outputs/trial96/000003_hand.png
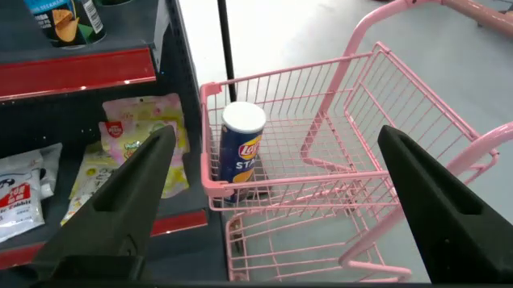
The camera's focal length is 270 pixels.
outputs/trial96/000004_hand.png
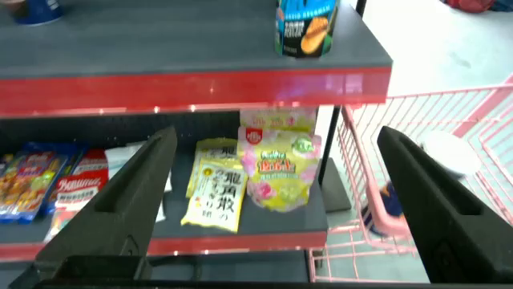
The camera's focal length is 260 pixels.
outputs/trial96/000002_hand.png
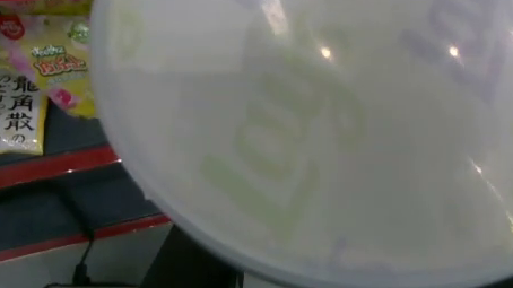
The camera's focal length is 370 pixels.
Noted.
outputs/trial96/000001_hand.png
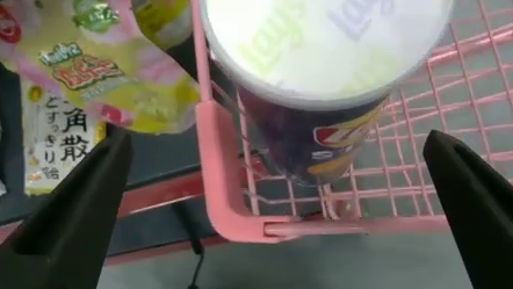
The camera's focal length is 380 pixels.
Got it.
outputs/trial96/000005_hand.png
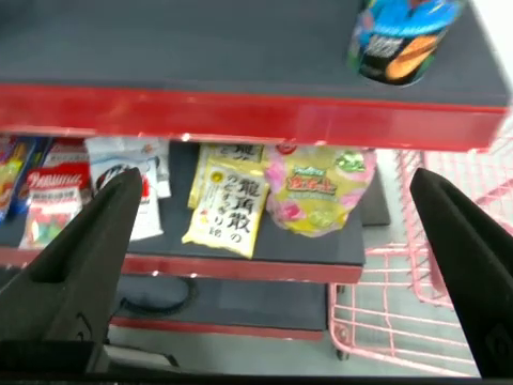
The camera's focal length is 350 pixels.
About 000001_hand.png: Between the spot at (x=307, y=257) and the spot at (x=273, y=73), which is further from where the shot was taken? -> The spot at (x=307, y=257) is more distant.
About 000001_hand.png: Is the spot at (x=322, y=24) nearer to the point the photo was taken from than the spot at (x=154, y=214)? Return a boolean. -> True
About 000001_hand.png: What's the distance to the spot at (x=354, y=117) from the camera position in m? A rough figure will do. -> 0.1 meters.
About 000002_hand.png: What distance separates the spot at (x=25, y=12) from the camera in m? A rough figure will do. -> Depth: 0.6 meters.
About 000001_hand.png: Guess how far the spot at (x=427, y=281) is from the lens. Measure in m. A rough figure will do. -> Around 0.8 meters.
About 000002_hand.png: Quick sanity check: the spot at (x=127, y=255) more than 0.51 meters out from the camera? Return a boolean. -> True
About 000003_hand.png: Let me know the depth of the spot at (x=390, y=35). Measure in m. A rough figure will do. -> Around 2.5 meters.
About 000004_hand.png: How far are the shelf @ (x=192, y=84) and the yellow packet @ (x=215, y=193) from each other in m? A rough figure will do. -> It comes to 0.4 meters.
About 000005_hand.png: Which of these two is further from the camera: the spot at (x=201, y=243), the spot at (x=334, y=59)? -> The spot at (x=201, y=243).
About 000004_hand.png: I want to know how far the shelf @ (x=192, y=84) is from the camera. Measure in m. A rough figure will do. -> Estimated at 0.3 meters.
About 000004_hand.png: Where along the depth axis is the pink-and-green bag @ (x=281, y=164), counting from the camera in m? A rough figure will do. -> Around 0.6 meters.
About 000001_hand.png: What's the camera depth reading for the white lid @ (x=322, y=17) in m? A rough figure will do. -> I'd say 0.1 meters.
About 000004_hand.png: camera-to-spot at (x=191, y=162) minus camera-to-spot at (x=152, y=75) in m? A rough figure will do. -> About 0.5 meters.
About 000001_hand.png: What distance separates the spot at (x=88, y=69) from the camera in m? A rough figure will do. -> Somewhere near 0.3 meters.
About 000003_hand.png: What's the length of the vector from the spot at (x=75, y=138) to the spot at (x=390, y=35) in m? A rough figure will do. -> 2.7 meters or so.
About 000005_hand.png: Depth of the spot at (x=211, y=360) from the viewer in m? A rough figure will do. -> About 1.0 meters from the camera.
